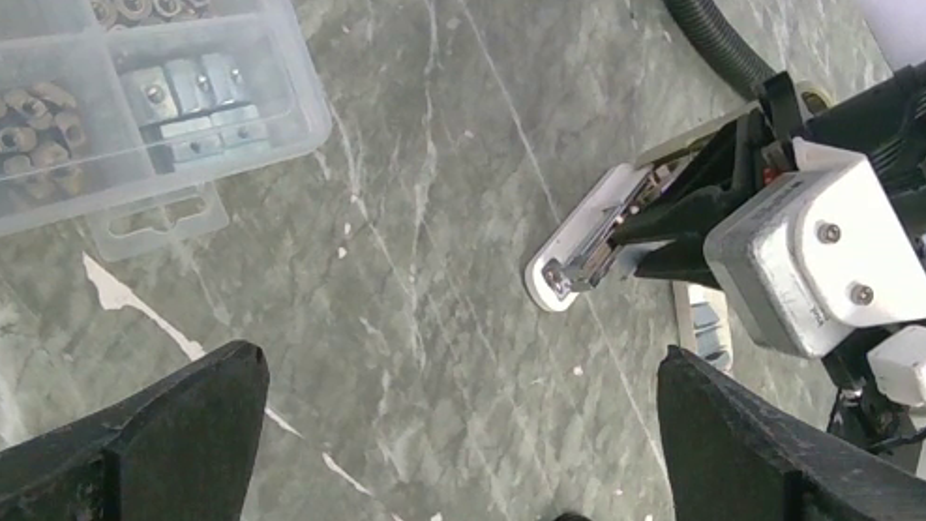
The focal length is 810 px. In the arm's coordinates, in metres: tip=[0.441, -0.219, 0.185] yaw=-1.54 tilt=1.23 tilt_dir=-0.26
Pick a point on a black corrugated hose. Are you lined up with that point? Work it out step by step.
Black corrugated hose: at (722, 47)
Spot straight below the gripper: (160, 403)
Error right in the image ≈ 0.321 m
Error up in the image ≈ 0.240 m
Image right, in the arm's axes = (cos(yaw), sin(yaw)) = (cos(-1.54), sin(-1.54)) = (0.031, -1.000)
Image up, in the arm's axes = (-sin(yaw), cos(yaw)) = (1.000, 0.031)
Move = error right × image right + error up × image up = 0.321 × (0.031, -1.000) + 0.240 × (1.000, 0.031) = (0.250, -0.314) m
Target = tip + move = (0.441, -0.219) + (0.250, -0.314) = (0.691, -0.533) m
Length of the move = √(0.250² + (-0.314)²) = 0.401 m
Lined up (within 0.02 m)? 0.401 ≥ 0.02, so no
